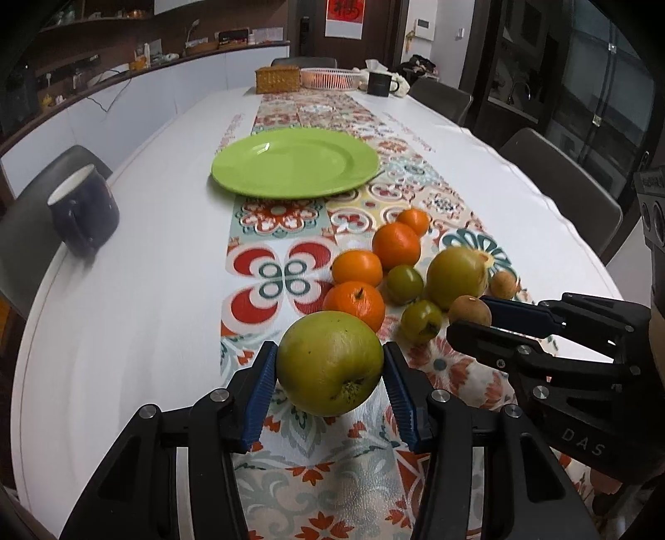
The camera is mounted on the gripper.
Nearer to camera: the point at (x=246, y=186), or the point at (x=444, y=347)?
Options: the point at (x=444, y=347) | the point at (x=246, y=186)

the point at (x=444, y=347)

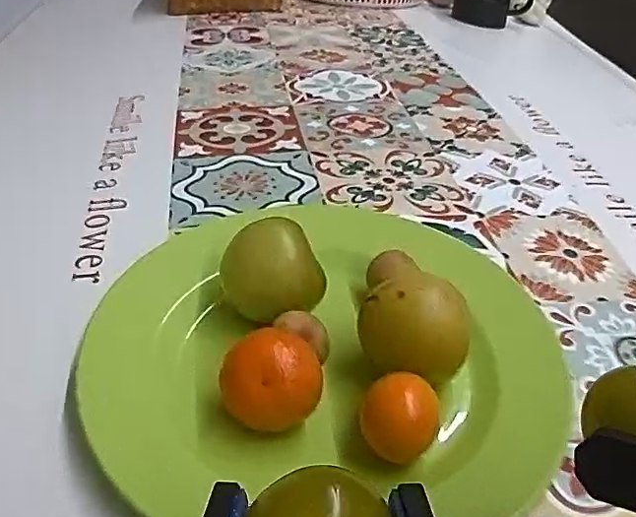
Nearer to camera: the point at (x=470, y=120), or the point at (x=396, y=428)?
Options: the point at (x=396, y=428) | the point at (x=470, y=120)

the point at (x=396, y=428)

